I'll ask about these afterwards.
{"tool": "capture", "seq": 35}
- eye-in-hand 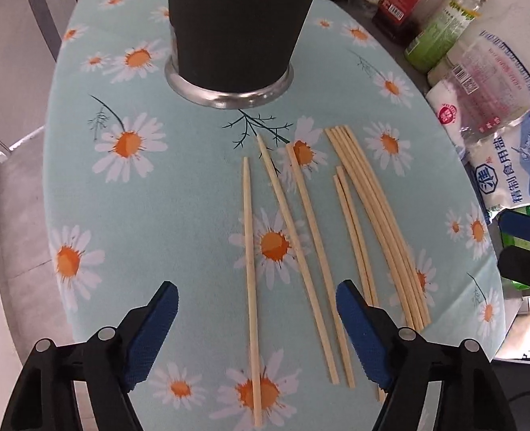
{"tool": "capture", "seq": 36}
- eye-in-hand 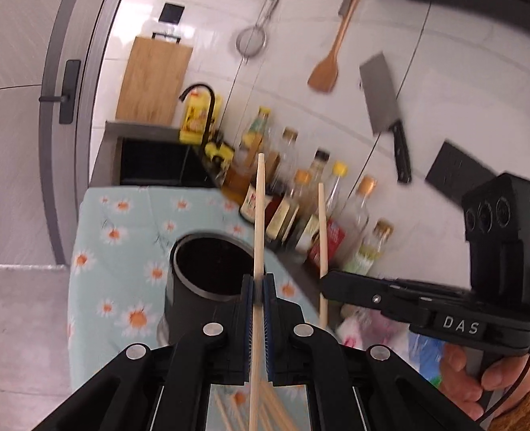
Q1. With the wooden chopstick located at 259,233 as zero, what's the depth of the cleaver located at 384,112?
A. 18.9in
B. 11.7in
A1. B

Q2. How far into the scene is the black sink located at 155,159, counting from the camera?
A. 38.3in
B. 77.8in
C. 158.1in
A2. A

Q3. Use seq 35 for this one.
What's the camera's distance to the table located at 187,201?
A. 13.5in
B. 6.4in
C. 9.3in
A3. B

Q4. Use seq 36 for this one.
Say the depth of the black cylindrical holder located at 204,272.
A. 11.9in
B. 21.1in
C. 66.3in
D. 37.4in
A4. A

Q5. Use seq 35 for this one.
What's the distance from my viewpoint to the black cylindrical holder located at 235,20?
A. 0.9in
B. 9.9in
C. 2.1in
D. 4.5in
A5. D

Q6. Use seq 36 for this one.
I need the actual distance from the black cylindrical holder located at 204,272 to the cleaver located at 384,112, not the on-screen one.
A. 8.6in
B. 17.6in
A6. B

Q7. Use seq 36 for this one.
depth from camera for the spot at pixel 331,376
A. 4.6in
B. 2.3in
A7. B

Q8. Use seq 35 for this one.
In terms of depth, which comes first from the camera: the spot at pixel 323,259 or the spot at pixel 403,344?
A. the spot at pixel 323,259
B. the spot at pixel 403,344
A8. B

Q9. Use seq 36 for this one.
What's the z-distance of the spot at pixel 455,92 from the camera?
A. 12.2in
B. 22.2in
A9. A

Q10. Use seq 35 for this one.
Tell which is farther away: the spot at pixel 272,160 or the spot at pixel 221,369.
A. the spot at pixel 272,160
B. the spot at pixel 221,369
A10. A

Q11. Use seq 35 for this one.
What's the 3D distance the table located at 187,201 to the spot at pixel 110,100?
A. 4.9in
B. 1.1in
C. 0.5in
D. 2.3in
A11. A

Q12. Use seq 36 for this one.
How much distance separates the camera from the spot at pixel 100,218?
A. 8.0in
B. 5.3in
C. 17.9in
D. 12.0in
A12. C

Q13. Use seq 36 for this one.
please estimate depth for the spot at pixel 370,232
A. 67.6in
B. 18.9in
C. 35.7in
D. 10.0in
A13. B

